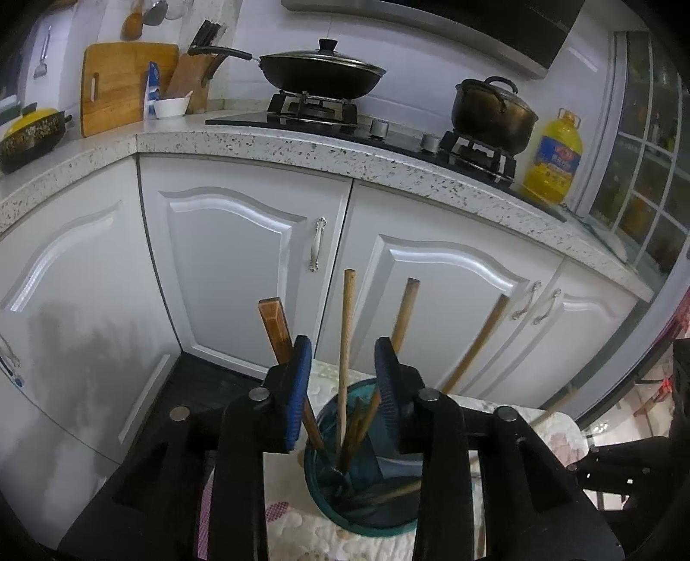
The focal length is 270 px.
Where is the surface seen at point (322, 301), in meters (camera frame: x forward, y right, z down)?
(0.529, -0.037, 0.038)

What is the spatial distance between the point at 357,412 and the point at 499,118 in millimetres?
620

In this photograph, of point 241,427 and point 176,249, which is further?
point 176,249

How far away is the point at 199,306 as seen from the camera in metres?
0.61

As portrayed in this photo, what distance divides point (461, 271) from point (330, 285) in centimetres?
24.6

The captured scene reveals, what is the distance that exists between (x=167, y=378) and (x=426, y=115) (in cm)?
121.3

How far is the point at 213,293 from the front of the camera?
572mm

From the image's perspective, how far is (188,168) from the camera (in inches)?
15.30

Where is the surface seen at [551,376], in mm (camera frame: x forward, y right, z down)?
(609, 668, 298)

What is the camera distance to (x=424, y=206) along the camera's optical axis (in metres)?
0.39

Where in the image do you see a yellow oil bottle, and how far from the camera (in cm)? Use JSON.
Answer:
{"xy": [554, 160], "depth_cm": 59.0}

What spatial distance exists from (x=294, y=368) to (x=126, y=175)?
0.54m

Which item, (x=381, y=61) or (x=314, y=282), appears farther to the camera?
(x=381, y=61)

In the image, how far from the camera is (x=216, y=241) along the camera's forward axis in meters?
0.48

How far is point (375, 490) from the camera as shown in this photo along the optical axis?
6.42 inches

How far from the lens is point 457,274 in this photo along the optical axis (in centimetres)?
44.8

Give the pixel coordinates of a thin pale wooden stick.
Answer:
(346, 341)

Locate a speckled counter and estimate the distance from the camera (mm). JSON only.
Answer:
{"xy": [302, 140], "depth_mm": 329}

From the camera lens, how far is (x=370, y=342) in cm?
58.7

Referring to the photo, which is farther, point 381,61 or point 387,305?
point 381,61

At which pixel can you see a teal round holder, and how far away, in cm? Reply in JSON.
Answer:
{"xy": [321, 496], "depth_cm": 13.3}
